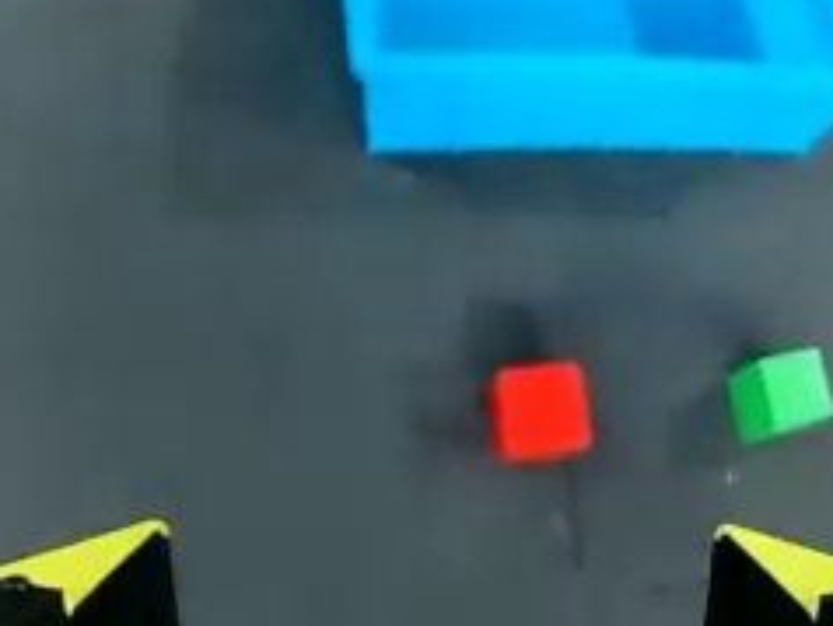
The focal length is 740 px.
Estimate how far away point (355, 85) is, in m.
0.336
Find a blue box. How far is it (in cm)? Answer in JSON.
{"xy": [603, 103], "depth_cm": 29.2}
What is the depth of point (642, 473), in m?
0.279
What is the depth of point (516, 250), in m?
0.310
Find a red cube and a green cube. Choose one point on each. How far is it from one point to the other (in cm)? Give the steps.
Red cube: pixel (544, 417), depth ≈ 25.6 cm
Green cube: pixel (785, 393), depth ≈ 26.7 cm
Gap in the image plane ≈ 10.0 cm
Depth gap = 26.7 − 25.6 = 1.1 cm
Total distance = √(gap in the image plane² + depth gap²) = √(10.0² + 1.1²) = 10.1 cm
